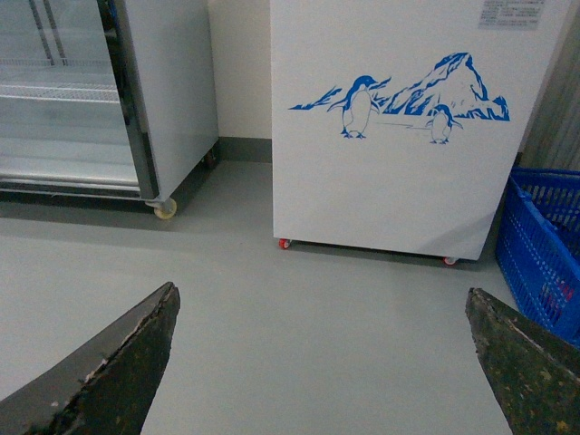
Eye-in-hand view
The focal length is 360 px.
| which farther the spot at (419, 73) or the spot at (138, 90) | The spot at (138, 90) |
| estimated depth of the spot at (540, 194) | 0.891 m |
| distance camera to the spot at (514, 93) | 0.661 m |
| camera depth of the spot at (491, 323) | 0.088 m |
| measured depth of the spot at (387, 140) | 0.756 m |
| estimated depth of the spot at (523, 325) | 0.081 m |
